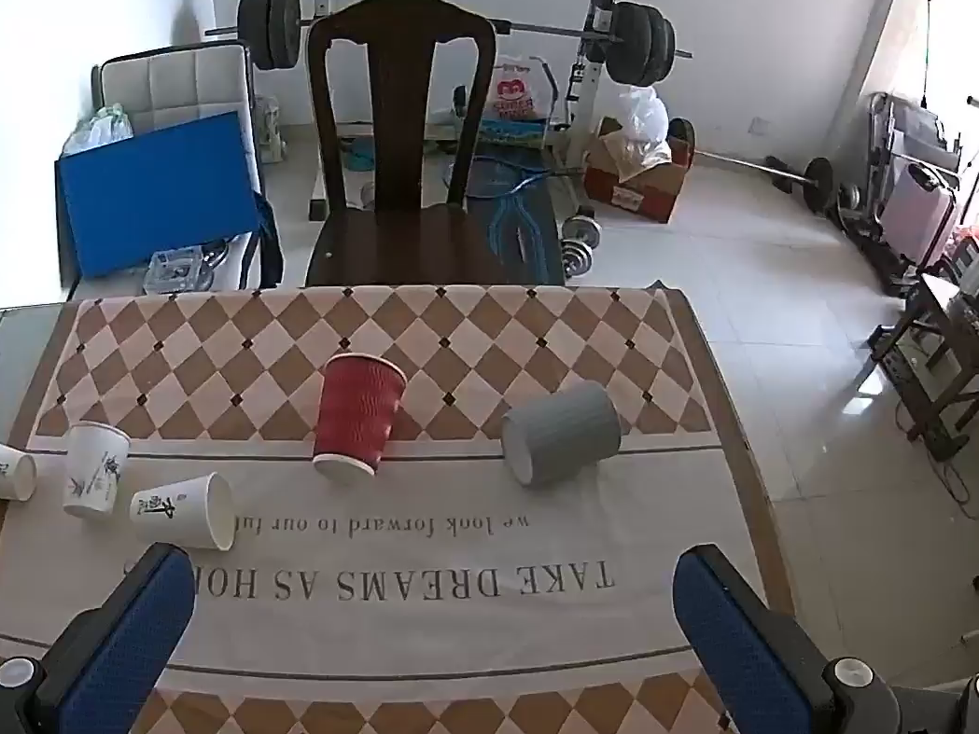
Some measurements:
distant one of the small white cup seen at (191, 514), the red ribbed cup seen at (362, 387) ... red ribbed cup
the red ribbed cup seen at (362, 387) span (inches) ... 4.9
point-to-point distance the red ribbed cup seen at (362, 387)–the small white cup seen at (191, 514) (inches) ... 8.1
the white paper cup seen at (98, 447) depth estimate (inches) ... 20.6
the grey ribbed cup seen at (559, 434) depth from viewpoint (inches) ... 21.5
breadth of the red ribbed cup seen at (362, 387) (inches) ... 3.0
